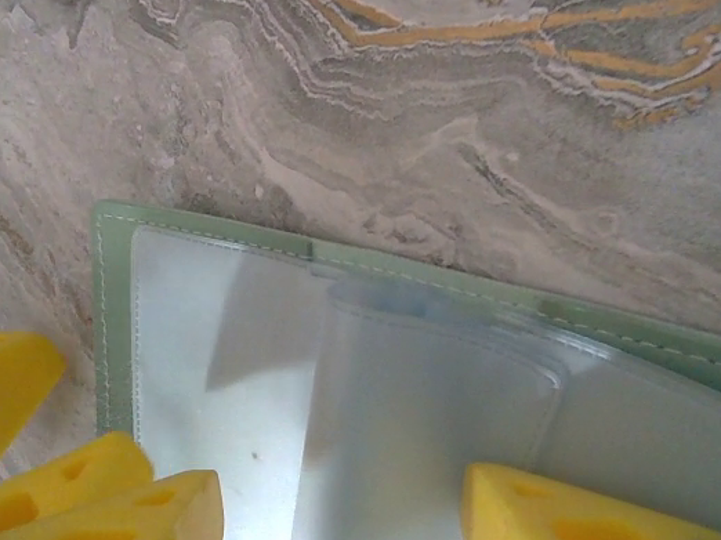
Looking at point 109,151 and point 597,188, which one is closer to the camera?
point 597,188

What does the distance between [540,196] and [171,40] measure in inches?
3.48

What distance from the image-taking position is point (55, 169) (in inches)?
6.02

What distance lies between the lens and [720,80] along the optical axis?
72 mm

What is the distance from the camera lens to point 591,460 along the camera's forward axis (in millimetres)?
85

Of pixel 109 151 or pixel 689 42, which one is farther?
pixel 109 151

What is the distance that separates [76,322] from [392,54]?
126 mm

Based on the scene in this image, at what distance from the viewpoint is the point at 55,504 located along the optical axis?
9.6 centimetres

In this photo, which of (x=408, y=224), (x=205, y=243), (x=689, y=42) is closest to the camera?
(x=689, y=42)

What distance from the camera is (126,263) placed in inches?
5.48

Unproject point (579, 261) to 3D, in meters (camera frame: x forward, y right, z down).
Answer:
(0.084, 0.033, -0.001)

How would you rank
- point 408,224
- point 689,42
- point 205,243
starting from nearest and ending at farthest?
point 689,42 → point 408,224 → point 205,243

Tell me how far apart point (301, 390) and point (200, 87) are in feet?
0.23

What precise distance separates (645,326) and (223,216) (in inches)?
3.39

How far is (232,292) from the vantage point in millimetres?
119

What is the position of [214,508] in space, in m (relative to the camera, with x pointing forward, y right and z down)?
(0.087, -0.024, 0.040)

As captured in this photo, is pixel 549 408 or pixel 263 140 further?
pixel 263 140

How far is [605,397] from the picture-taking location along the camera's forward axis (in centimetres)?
8.2

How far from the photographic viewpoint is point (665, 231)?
7.7cm

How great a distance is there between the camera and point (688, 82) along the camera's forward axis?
0.241 ft

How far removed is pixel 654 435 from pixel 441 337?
0.113ft

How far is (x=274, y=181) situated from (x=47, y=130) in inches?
3.36

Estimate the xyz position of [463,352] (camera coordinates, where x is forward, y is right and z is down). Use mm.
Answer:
(91, 17, 14)
